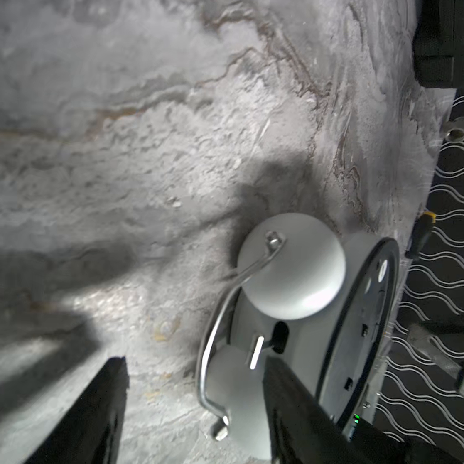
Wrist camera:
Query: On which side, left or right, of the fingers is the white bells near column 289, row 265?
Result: right
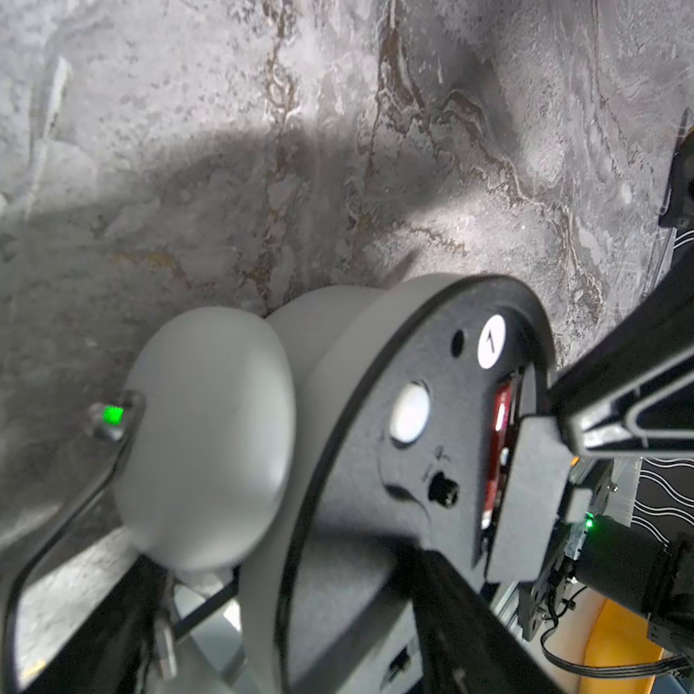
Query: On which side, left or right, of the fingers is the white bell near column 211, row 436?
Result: left
